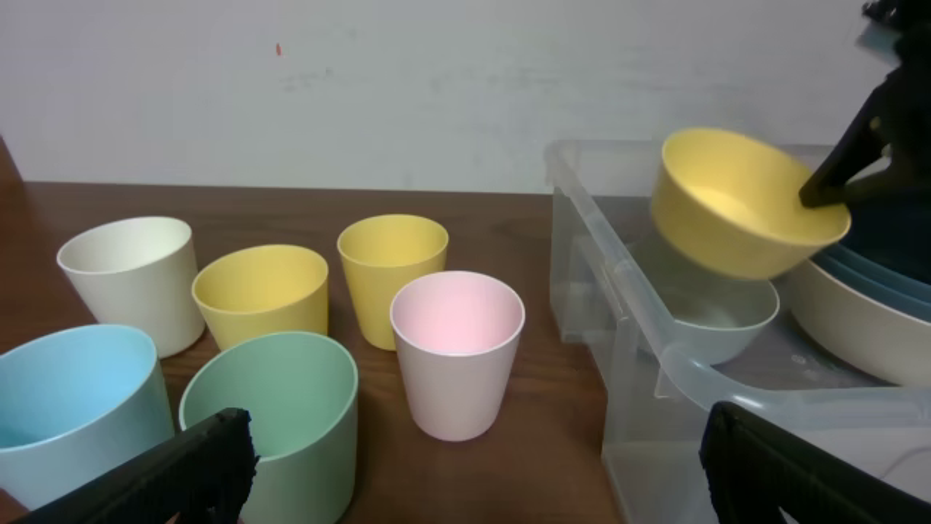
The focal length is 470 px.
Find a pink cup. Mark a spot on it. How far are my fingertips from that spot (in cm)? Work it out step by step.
Where the fingertips would meet: at (463, 430), depth ≈ 9.5 cm
Pink cup: at (457, 307), depth ≈ 30.4 cm
Ahead = object depth - fingertip depth = 30.4 - 9.5 = 20.9 cm
Right of the fingertips ≈ -0.6 cm
Down from the fingertips ≈ -0.5 cm
Distance = √(ahead² + right² + down²) = √(20.9² + (-0.6)² + (-0.5)²) = 20.9 cm
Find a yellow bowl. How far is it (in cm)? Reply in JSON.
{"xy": [745, 173], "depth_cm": 33.0}
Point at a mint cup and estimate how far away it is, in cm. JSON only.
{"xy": [285, 376], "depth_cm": 25.2}
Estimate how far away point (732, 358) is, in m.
0.346
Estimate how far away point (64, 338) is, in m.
0.238
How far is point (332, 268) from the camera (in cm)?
44.5
